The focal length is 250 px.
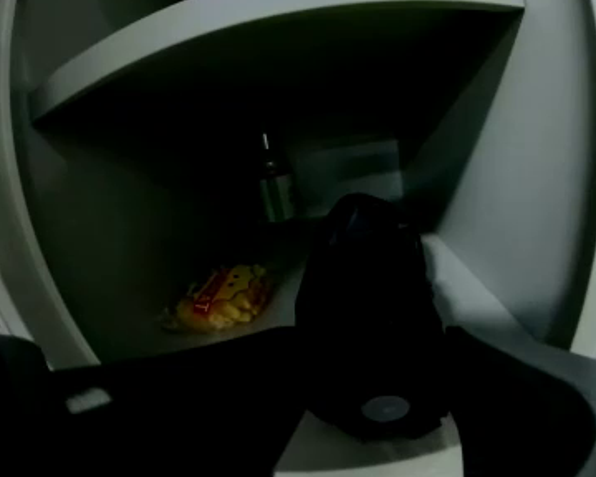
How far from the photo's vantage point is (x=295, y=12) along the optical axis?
82mm

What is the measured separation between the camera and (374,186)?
0.43 meters

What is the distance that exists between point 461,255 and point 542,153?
144 millimetres

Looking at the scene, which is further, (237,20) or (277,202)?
(277,202)

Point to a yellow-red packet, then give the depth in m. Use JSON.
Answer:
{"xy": [222, 298], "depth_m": 0.230}

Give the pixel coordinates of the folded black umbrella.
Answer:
(363, 287)

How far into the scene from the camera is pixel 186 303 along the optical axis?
0.765 feet

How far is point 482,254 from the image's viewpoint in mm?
159

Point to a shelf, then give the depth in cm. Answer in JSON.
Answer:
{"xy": [295, 9], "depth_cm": 8.0}

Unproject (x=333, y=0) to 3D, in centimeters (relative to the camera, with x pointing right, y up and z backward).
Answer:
(0.7, 9.5, -7.6)

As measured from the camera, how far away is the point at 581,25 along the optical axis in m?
0.03

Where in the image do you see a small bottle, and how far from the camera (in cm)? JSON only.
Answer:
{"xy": [275, 181], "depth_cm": 41.2}

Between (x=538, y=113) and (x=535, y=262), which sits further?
(x=535, y=262)

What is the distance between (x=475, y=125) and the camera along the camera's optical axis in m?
0.13

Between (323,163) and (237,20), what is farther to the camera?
(323,163)

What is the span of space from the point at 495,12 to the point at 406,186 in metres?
0.33

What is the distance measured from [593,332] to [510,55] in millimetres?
136

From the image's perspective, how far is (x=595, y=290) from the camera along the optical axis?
0.04 m

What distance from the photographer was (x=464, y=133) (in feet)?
0.49

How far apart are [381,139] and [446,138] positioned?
22.9cm

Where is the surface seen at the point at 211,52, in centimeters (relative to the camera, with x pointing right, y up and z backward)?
(-5.1, 9.2, -11.3)
